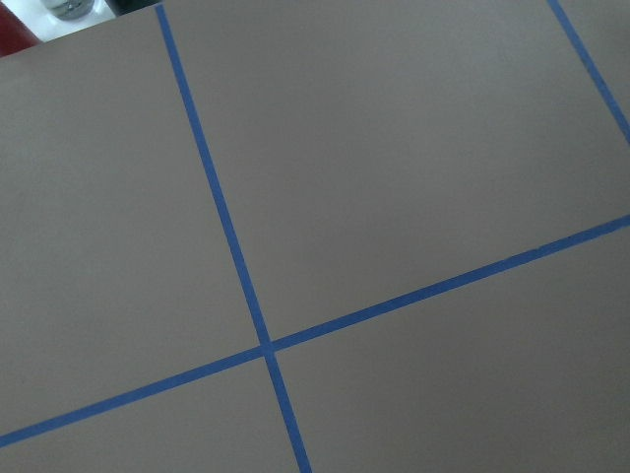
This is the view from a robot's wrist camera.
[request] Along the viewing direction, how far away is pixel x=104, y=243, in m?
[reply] approx. 0.450 m
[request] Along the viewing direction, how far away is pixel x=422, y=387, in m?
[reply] approx. 0.404 m
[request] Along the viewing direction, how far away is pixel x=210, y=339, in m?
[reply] approx. 0.424 m
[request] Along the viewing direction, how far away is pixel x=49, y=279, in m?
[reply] approx. 0.445 m
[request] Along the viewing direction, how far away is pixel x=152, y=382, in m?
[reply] approx. 0.418 m
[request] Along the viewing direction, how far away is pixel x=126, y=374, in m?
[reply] approx. 0.421 m
